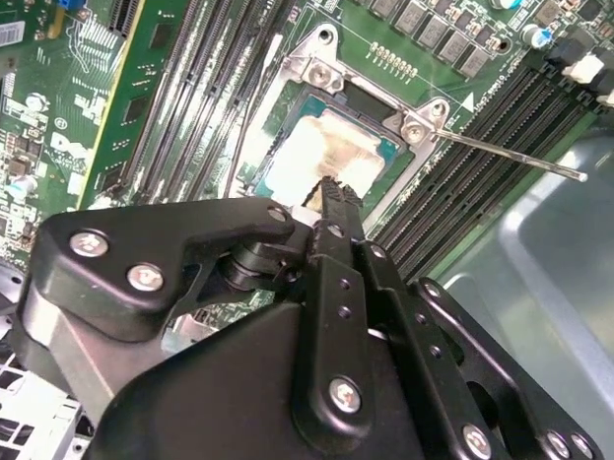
Operator: Tell me the distance between the camera and the spot at (514, 276). Measure in millimeters. Answer in a sentence.
Robot: The spot at (514, 276) has a depth from the camera of 176 mm.
Operator: Distance from the spot at (428, 98) to the spot at (326, 294)? Measure in millimeters. Answer in a sentence.
Robot: From the spot at (326, 294) to the spot at (428, 98) it is 113 mm.
Operator: Depth-wise, the spot at (238, 126) or the spot at (326, 294): which comes first? Answer in a sentence.
Robot: Between the spot at (238, 126) and the spot at (326, 294), the lens is nearest to the spot at (326, 294).
Operator: What's the distance to the spot at (428, 98) from the camera position? Measure in millimeters. Answer in a sentence.
Robot: The distance from the camera to the spot at (428, 98) is 162 mm.
Operator: From where this photo was taken, how far away is the spot at (539, 231)? Measure in millimeters. Answer in a sentence.
Robot: The range from the camera to the spot at (539, 231) is 176 mm.
